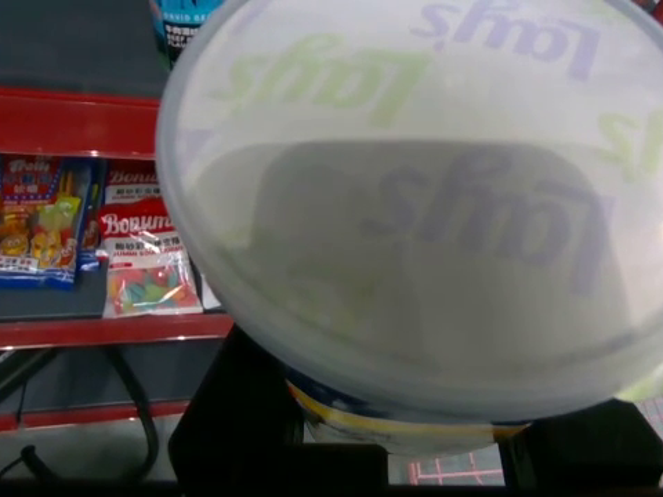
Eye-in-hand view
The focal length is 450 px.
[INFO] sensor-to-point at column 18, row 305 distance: 617 millimeters
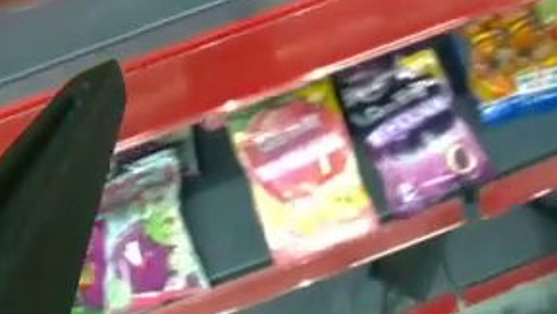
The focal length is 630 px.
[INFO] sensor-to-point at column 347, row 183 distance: 646 millimeters
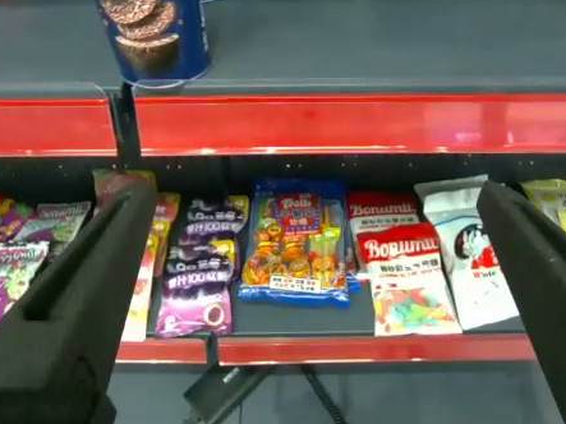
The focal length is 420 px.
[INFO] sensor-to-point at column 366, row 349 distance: 607 millimeters
